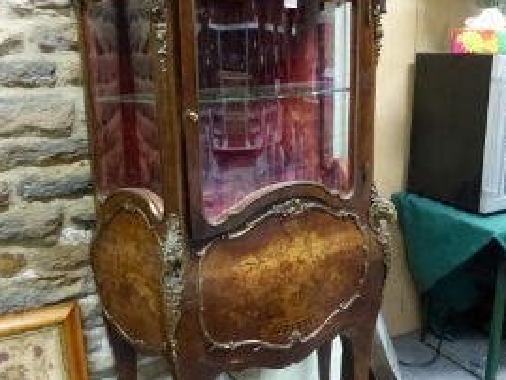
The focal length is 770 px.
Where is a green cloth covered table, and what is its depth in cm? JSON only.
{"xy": [454, 253], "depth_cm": 278.6}
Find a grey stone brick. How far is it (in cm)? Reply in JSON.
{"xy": [27, 115], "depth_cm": 202.3}
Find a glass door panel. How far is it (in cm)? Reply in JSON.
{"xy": [271, 93], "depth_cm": 202.3}
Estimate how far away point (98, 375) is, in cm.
224.5
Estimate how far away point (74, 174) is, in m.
2.118
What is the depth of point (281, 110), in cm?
204.0
